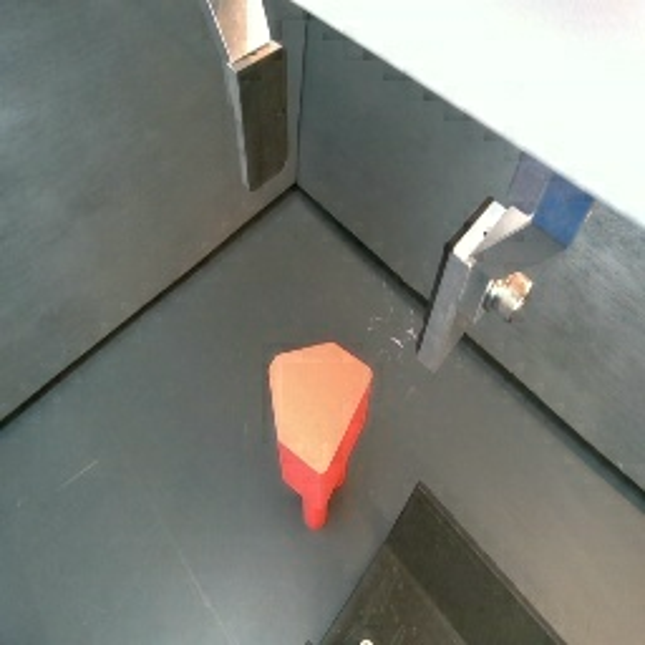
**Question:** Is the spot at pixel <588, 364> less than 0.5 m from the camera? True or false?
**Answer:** true

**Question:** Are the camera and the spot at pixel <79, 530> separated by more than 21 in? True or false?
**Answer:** false

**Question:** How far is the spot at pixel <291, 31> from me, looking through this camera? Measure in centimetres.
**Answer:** 37.0 cm

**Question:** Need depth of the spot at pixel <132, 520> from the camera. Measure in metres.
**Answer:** 0.274 m

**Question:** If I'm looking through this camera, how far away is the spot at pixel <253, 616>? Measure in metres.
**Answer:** 0.247 m

